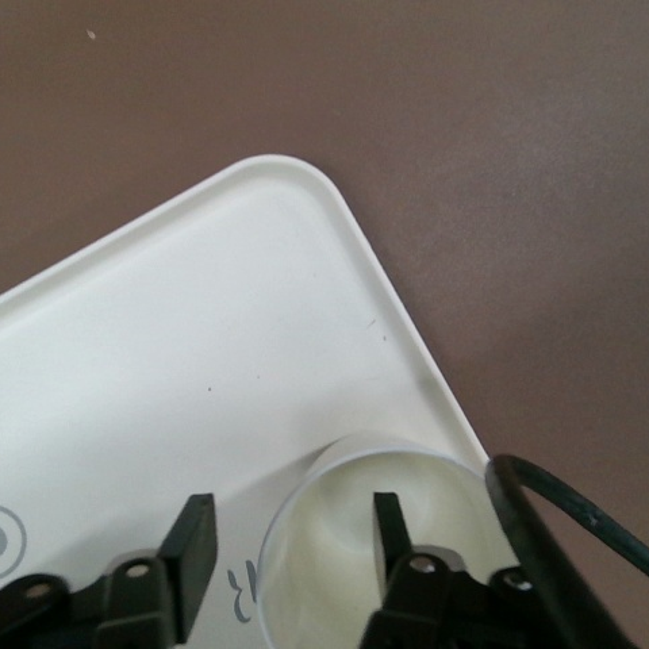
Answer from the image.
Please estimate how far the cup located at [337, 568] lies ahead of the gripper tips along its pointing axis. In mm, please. Moving straight along its axis, the tool tip reaches the level of the cup located at [337, 568] after 50 millimeters.
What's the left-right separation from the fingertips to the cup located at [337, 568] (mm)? In the left-right direction, the cup located at [337, 568] is displaced from the claw by 16 millimeters right.
